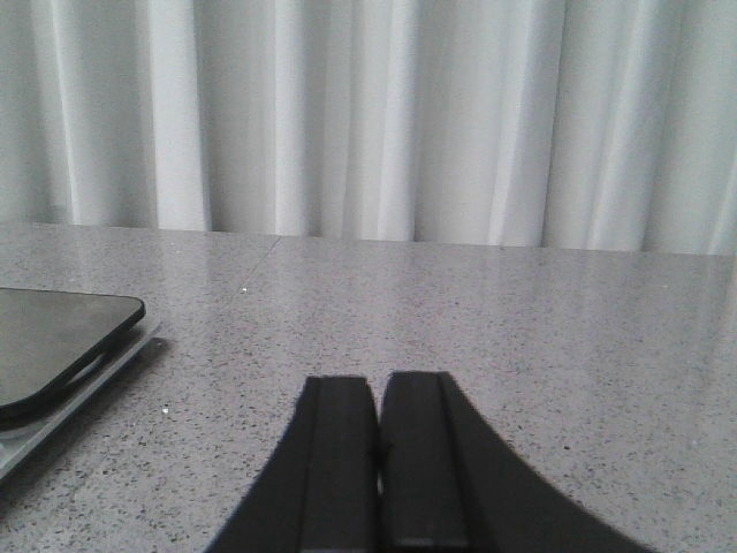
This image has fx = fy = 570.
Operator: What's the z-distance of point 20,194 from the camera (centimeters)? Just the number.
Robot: 75.1
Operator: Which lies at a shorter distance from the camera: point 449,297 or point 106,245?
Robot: point 449,297
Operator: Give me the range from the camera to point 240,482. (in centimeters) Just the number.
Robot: 27.5
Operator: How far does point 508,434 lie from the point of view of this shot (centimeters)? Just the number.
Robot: 32.1
